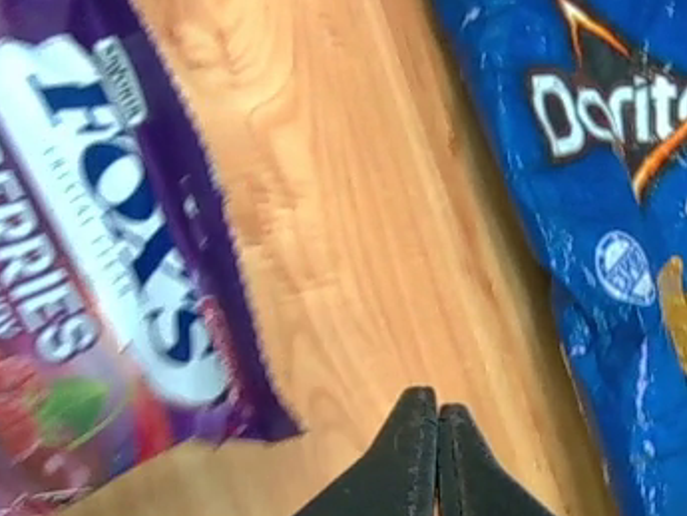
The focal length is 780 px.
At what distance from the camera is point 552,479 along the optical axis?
284mm

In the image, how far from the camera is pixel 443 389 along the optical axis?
26.6 centimetres

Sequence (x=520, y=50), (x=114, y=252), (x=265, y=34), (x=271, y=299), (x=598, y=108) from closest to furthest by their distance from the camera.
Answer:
(x=114, y=252) → (x=271, y=299) → (x=265, y=34) → (x=520, y=50) → (x=598, y=108)

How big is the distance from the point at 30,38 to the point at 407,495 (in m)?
0.152

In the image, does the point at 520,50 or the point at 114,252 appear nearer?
the point at 114,252

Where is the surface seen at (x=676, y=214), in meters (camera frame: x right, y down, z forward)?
(0.149, -0.020, 0.337)

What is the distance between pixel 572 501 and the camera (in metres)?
0.288

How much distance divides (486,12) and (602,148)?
70mm

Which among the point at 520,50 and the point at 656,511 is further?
the point at 520,50

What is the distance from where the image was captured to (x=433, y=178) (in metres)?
0.284

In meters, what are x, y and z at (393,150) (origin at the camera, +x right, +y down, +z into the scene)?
(0.018, -0.037, 0.277)

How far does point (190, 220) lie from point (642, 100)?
219 millimetres

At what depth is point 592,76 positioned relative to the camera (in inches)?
12.31

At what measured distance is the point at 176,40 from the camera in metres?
0.242

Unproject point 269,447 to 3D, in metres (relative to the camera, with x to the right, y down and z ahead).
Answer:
(-0.021, 0.055, 0.228)

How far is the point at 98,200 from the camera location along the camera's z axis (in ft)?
0.606

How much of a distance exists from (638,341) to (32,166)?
0.196 m

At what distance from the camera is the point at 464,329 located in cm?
27.7

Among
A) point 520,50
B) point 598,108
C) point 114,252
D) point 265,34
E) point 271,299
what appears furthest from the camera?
point 598,108

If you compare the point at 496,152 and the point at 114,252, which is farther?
the point at 496,152

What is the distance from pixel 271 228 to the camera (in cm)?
24.5

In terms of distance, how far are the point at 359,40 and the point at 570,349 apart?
0.132 m

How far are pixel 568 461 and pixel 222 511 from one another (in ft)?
0.469
